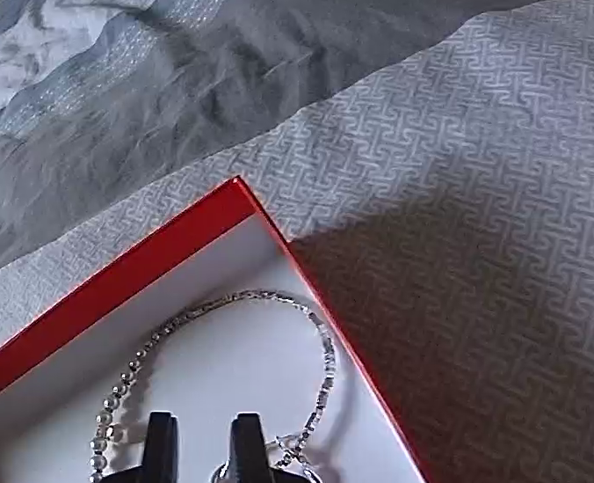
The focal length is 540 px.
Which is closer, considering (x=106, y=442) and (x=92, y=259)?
(x=106, y=442)

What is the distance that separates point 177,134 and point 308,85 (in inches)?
2.77

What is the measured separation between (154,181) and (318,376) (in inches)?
5.16

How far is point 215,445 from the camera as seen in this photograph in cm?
15.8

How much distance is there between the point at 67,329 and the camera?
17.4 centimetres

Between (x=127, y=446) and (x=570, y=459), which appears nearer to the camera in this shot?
(x=570, y=459)

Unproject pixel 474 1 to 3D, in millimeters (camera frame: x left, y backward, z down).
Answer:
(-87, -229, -113)

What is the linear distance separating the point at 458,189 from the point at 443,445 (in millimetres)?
83

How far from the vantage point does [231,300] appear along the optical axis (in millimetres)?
186

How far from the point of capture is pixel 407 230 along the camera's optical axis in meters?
0.175

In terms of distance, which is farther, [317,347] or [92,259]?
[92,259]

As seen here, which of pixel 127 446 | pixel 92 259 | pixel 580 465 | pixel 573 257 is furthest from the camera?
pixel 92 259

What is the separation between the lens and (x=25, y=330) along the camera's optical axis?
0.169 m

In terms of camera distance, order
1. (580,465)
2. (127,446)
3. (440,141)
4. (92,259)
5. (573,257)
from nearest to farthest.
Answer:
1. (580,465)
2. (573,257)
3. (127,446)
4. (440,141)
5. (92,259)

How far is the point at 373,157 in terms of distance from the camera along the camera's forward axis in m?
0.199

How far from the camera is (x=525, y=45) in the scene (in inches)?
7.71

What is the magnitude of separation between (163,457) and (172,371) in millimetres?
86

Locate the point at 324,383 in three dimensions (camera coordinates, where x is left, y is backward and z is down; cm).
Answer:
(-0.9, -15.6, 4.1)

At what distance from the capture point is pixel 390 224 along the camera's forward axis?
17.9 centimetres

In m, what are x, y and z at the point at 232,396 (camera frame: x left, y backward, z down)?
(0.020, -0.166, 0.049)

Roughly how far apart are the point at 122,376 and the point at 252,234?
70 mm

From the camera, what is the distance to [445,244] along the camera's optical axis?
16.6 cm
